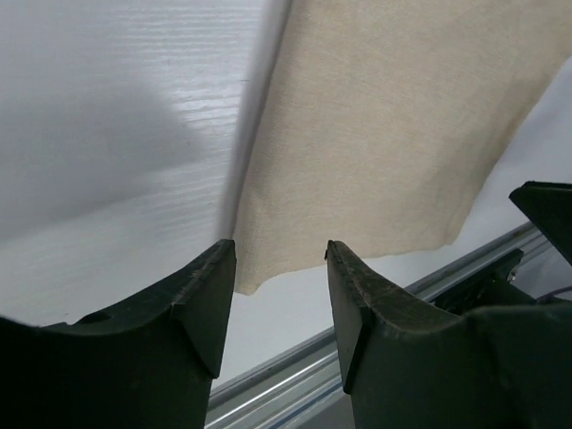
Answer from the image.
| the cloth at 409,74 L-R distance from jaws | right 8 centimetres |
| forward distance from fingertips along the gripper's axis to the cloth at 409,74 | 12 centimetres |
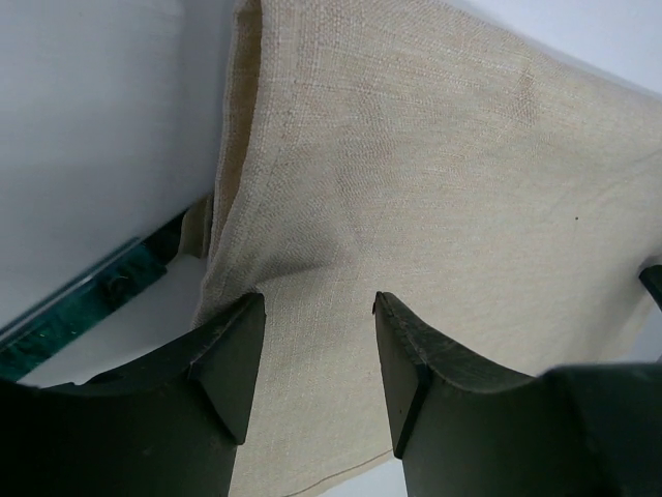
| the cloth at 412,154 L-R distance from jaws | right 4 centimetres |
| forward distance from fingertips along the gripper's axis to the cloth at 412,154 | 4 centimetres |
